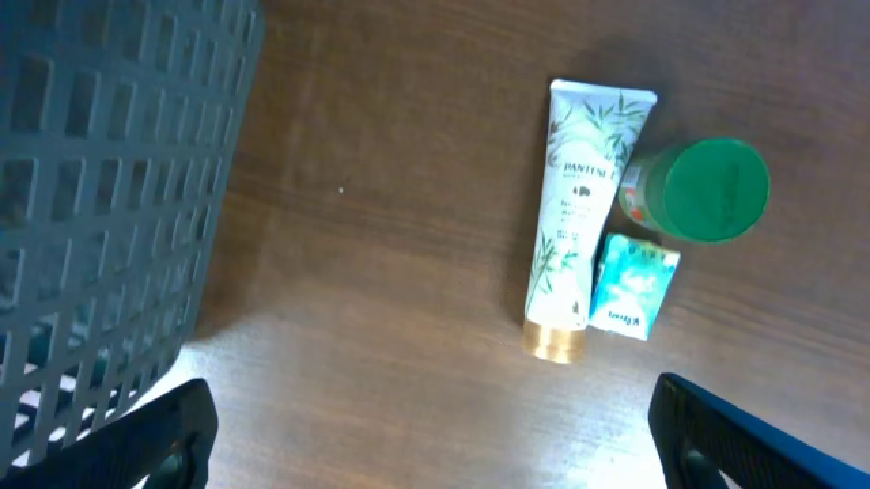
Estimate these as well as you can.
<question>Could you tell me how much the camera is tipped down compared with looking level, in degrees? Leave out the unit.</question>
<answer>81</answer>
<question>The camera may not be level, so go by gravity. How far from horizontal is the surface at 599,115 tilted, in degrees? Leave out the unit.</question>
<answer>25</answer>
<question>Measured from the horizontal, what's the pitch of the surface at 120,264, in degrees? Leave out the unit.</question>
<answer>83</answer>
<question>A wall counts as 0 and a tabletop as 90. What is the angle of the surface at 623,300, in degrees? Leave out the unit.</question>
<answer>82</answer>
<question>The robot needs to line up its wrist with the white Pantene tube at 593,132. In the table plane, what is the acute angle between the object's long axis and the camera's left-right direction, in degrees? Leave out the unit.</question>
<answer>79</answer>
